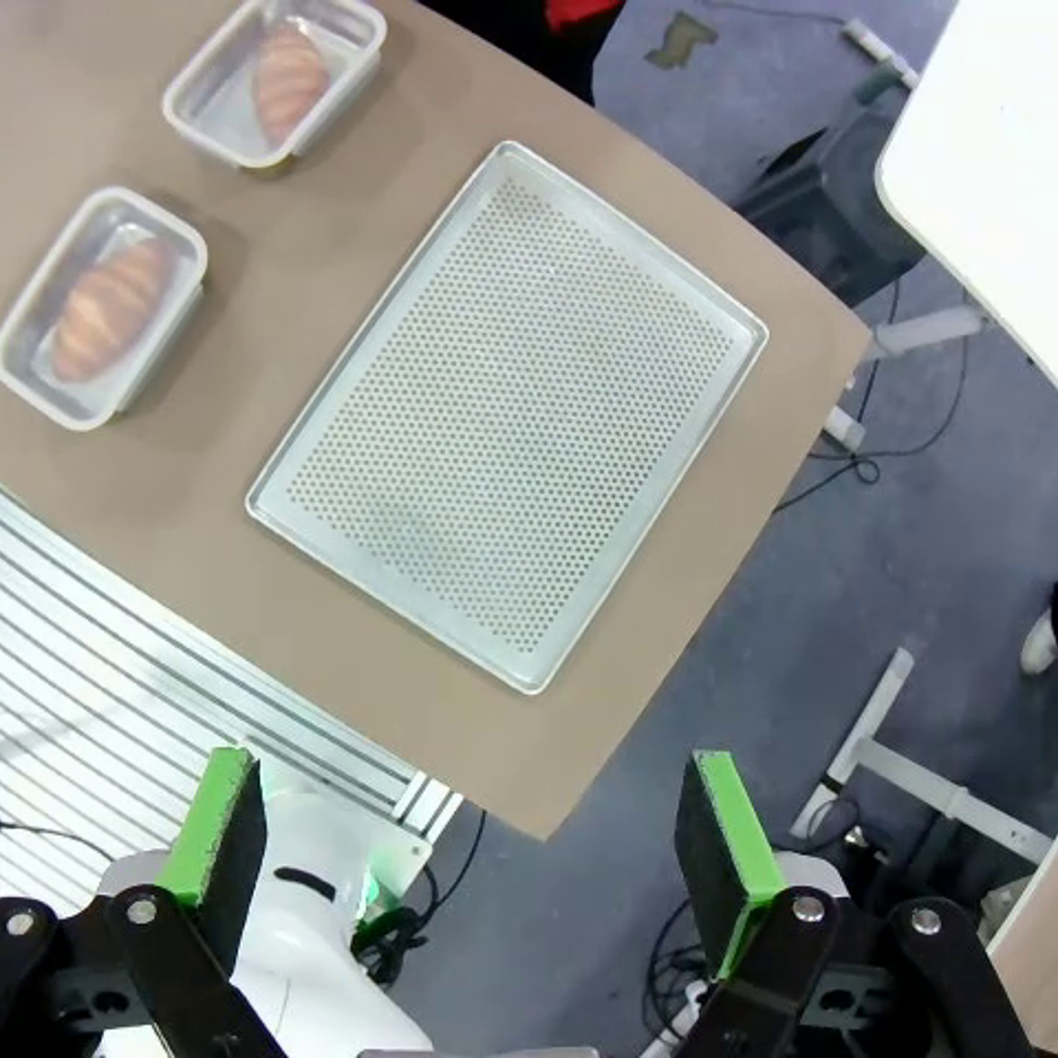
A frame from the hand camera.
**Question:** Would the test x < width / 2 evaluate to true for the golden croissant-shaped bread at (292, 78)?
1) no
2) yes
**Answer:** 2

**Question:** Sweeping sideways from the photo's centre, which direction gets you to the edge without ever passing the golden croissant-shaped bread at (292, 78), left or right?
1) right
2) left
**Answer:** 1

